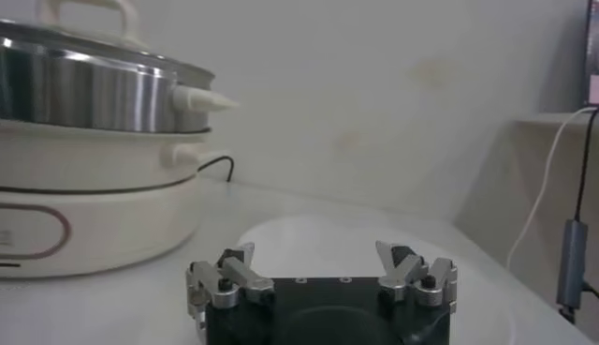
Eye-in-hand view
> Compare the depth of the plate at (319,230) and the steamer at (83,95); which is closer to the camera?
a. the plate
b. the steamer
b
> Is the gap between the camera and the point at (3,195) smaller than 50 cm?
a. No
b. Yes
b
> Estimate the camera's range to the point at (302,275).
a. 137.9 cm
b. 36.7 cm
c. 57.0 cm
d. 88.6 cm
b
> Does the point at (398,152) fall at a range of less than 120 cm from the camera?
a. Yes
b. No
a
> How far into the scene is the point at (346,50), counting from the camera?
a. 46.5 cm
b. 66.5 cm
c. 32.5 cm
b
